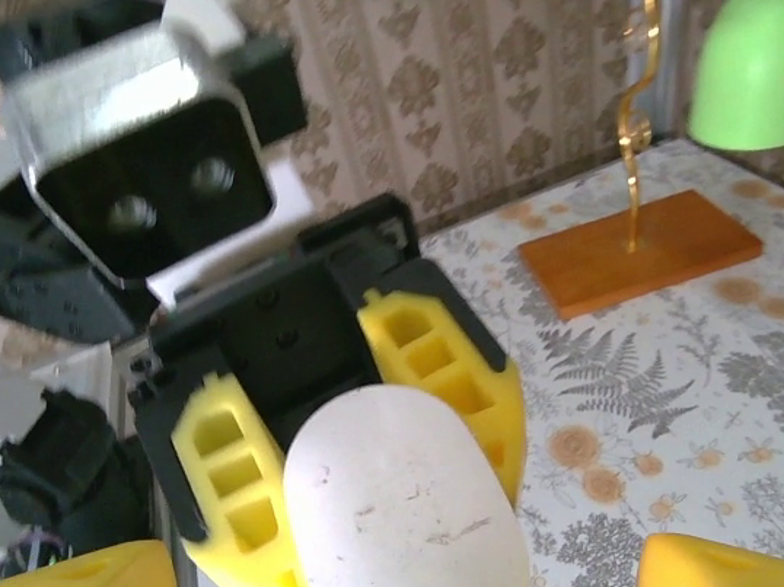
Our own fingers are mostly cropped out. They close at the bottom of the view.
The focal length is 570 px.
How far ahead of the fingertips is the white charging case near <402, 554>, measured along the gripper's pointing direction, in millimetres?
9mm.
